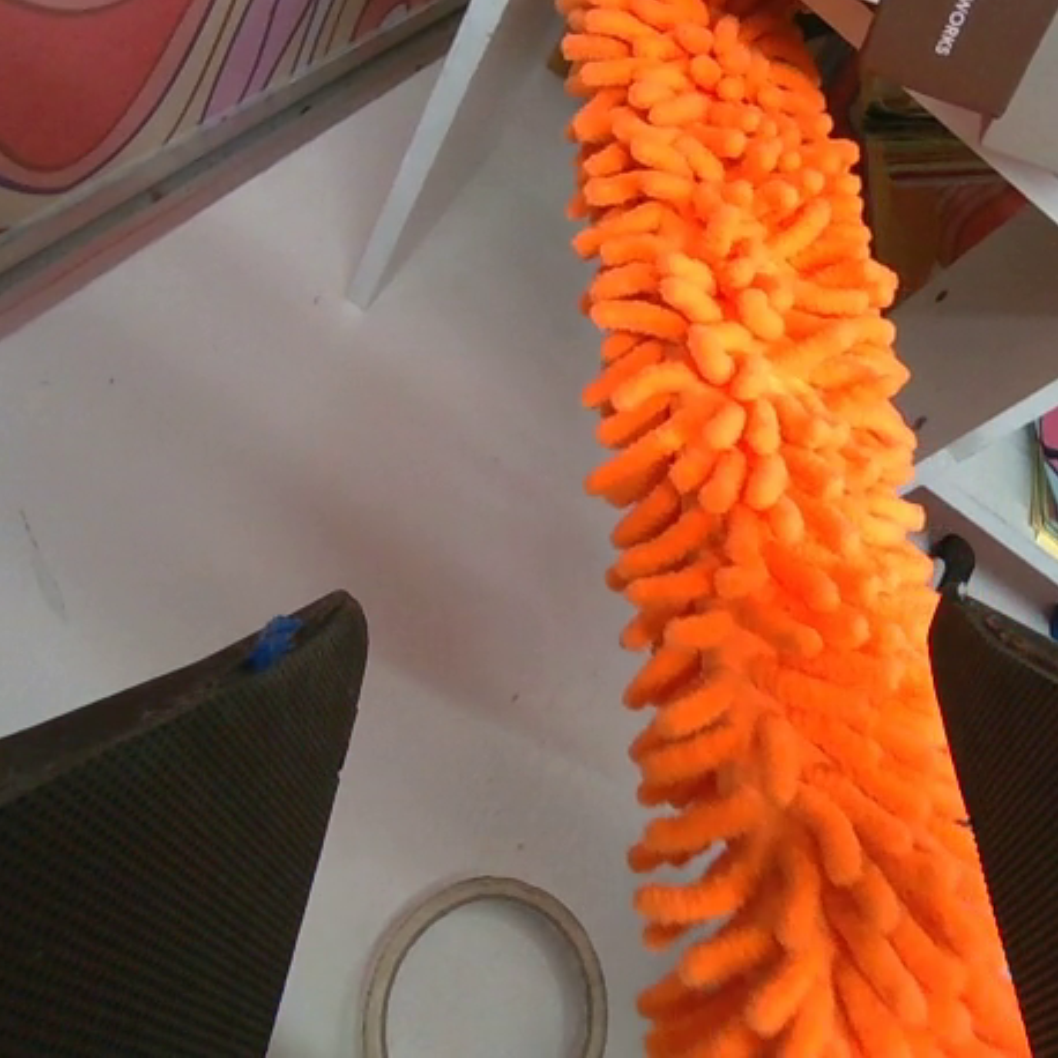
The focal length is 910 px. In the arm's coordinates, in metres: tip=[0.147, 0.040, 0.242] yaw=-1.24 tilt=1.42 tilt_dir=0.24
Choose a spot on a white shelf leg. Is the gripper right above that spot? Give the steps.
White shelf leg: at (442, 162)
Going straight down, the gripper lands at: (316, 830)
Offset right in the image ~ -0.015 m (measured in the arm's xy plane; from this camera angle, the point appears right of the landing spot)
Offset up in the image ~ 0.246 m
Image right, in the arm's axes = (cos(yaw), sin(yaw)) = (cos(-1.24), sin(-1.24)) = (0.325, -0.946)
Image up, in the arm's axes = (-sin(yaw), cos(yaw)) = (0.946, 0.325)
Move = offset right * image right + offset up * image up = -0.015 * (0.325, -0.946) + 0.246 * (0.946, 0.325) = (0.228, 0.094) m
New position = tip + move = (0.147, 0.040) + (0.228, 0.094) = (0.375, 0.134) m
Distance to move = sqrt(0.228**2 + 0.094**2) = 0.247 m
Lined up (within 0.02 m)? 0.247 >= 0.02, so no
